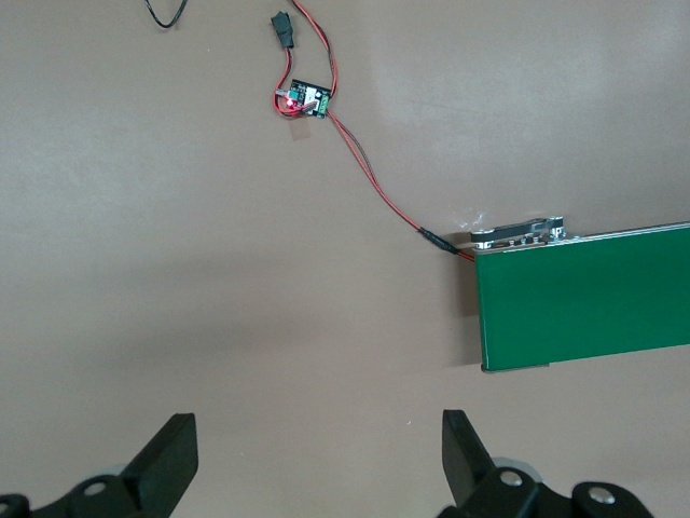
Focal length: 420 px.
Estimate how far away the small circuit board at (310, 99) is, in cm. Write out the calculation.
True size ~ 4.8 cm
Edge pixels: (288, 93), (326, 104)
Size in the image = sqrt((326 - 288)**2 + (104 - 93)**2) = 40 px
Depth = focal length * true size / size in the image = 420 * 4.8 / 40 = 50.4 cm
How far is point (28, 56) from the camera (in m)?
0.501
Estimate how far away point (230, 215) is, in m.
0.543
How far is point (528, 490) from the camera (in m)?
0.100
